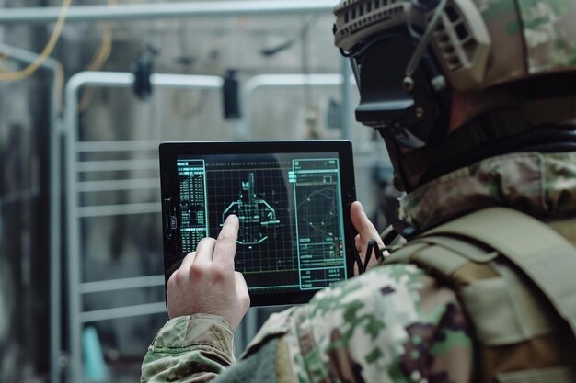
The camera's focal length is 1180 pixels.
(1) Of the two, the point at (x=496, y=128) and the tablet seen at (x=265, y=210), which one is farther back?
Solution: The tablet seen at (x=265, y=210).
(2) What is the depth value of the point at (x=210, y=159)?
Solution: Approximately 56.9 inches.
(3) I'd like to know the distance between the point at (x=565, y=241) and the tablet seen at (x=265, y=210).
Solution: About 17.9 inches.
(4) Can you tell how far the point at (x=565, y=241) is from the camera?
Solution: It's about 43.0 inches away.
